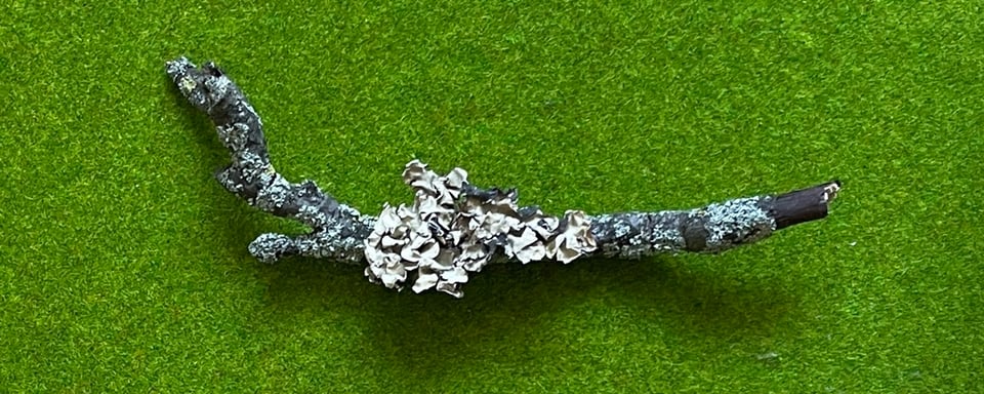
(1) Please verify whether the lens is less than 200 millimeters from the white foliose lichen at (461, 234). (Y/N)
Solution: N
(2) How far does the camera sit from the point at (93, 57)? No need to be exact.
Solution: 299 millimeters
(3) Depth of the point at (685, 17) from the viewer? No need to be exact.
Solution: 295 millimeters
(4) How far is the white foliose lichen at (461, 234) located from the point at (231, 6)? No need to be exact.
Solution: 64 millimeters
(5) Guess how far the point at (231, 6) is from the lens. No need to be exact.
Solution: 298 millimeters
(6) Estimate, in the real 3D scene, the distance from the point at (377, 159) to the point at (93, 57). No need to be exact.
Solution: 56 millimeters
(7) Depth of the point at (377, 159) from the viewer? No need to be exact.
Solution: 297 millimeters
